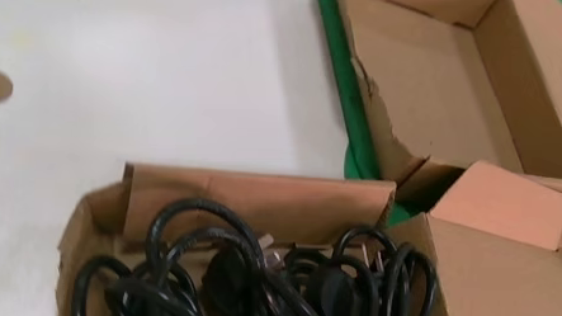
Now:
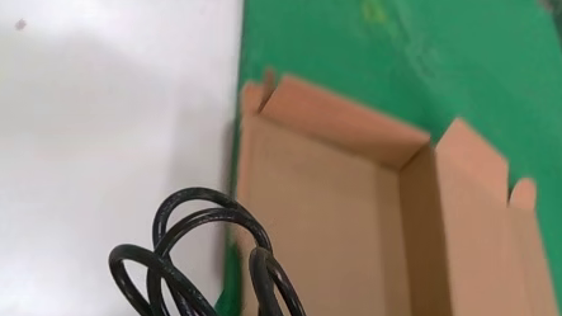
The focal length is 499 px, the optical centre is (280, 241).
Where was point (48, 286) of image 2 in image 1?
[200, 139]
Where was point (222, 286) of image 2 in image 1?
[347, 134]
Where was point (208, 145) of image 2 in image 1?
[301, 14]
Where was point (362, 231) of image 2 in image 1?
[455, 83]
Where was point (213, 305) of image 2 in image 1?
[345, 151]
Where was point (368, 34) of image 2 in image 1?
out of view
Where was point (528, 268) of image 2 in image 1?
out of view
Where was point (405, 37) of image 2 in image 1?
out of view
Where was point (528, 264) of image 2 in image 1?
out of view
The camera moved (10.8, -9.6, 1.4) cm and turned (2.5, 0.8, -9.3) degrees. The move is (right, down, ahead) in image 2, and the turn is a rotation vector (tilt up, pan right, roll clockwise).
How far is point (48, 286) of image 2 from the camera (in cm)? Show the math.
Same point in image 1: (200, 139)
Lens distortion: small
Corrected for the turn = (200, 139) rotated by (-2.5, -0.8, 9.3) degrees = (209, 149)
Shift in x = 209 - 48 = 161 px
Pixels from centre = 209 - 280 = -71 px
Depth = (focal length × move right - pixels from centre × move ahead) / shift = (499 × 10.8 - (-71) × 1.4) / 161 = (5389.2 - (-99.4)) / 161 = 5488.6 / 161 = 34.1 cm
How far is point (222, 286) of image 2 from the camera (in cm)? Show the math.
Same point in image 1: (347, 134)
Lens distortion: small
Corrected for the turn = (347, 134) rotated by (-2.5, -0.8, 9.3) degrees = (354, 168)
Shift in x = 354 - 222 = 132 px
Pixels from centre = 354 - 280 = 74 px
Depth = (focal length × move right - pixels from centre × move ahead) / shift = (499 × 10.8 - 74 × 1.4) / 132 = (5389.2 - 103.6) / 132 = 5285.6 / 132 = 40.0 cm
